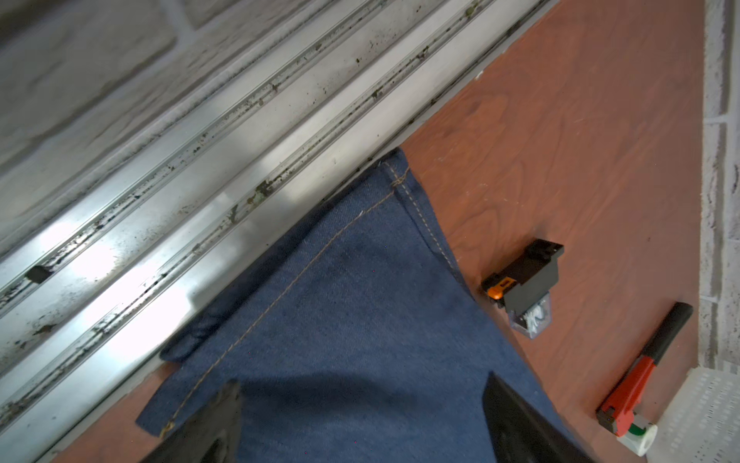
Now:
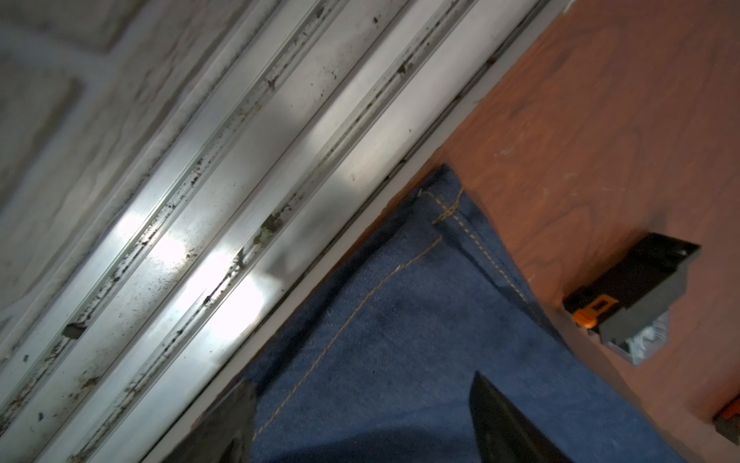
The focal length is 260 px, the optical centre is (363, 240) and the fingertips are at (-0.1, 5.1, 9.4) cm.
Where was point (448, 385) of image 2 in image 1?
[393, 323]
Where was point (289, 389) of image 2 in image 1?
[262, 308]
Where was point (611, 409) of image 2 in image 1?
[517, 375]
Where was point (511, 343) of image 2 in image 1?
[441, 295]
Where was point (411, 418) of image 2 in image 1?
[360, 366]
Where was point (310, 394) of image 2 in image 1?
[279, 319]
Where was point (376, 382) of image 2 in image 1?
[336, 312]
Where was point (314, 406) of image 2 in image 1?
[281, 332]
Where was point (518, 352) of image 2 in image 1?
[446, 304]
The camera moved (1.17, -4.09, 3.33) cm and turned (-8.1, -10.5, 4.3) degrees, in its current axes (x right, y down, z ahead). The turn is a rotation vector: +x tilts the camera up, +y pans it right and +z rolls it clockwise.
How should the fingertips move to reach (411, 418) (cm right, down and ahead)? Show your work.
Match in image 1: (360, 366)
Lens distortion: small
With the camera's turn undone = (360, 366) rotated by (8.1, 10.5, -4.3) degrees = (415, 323)
Parallax in y = 323 - 418 = -95 px
Pixels from centre = 323 - 240 = 83 px
Depth = (focal length · move down - pixels from centre · move ahead) / parallax = (260 · (-4.09) - 83 · 3.33) / (-95) = (-1063.4 - 276.39) / (-95) = -1339.79 / (-95) = 14.1 cm
Right of the camera ≈ 2.6 cm
Down from the camera ≈ 9.1 cm
Offset = (right, down, depth) - fingertips = (2.6, 9.1, 14.1) - (-0.1, 5.1, 9.4) = (2.7, 4.0, 4.7) cm
Between the fingers? no
